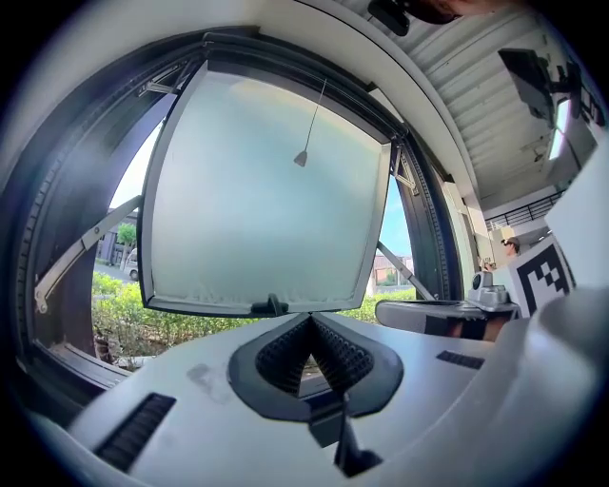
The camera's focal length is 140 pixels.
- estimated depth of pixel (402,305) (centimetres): 11.5
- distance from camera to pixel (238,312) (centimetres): 38.8
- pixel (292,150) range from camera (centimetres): 40.6
